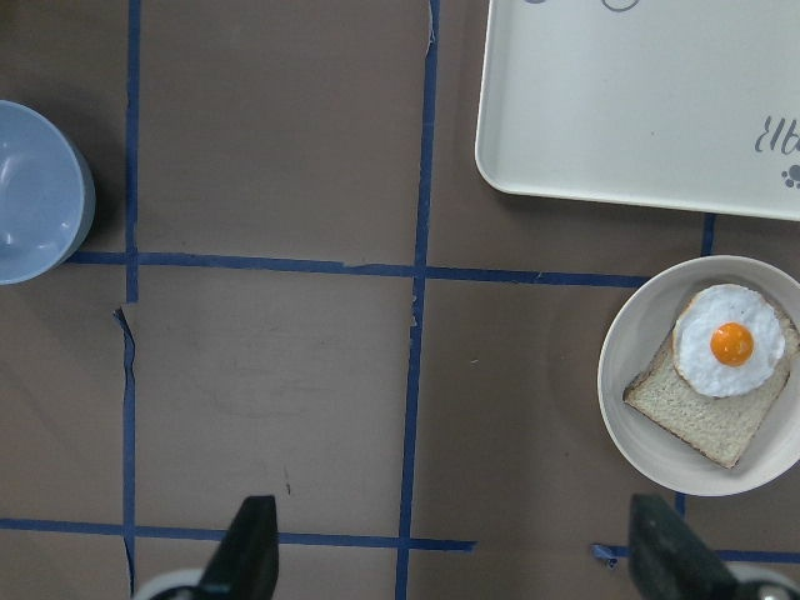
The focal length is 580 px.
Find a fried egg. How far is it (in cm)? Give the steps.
Position in the image: (729, 343)
Edges: (685, 378), (768, 304)
Size in pixels = √((768 - 685)² + (378 - 304)²) = 111 px
True size ≈ 9.0 cm
Depth = focal length · true size / size in pixels = 580 · 9.0 / 111 = 47.0 cm
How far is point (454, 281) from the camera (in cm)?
48.7
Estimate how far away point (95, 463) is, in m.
0.499
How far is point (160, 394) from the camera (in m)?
0.494
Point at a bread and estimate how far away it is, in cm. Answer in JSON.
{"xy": [718, 425], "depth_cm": 48.1}
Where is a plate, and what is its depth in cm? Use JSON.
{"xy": [643, 324], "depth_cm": 48.7}
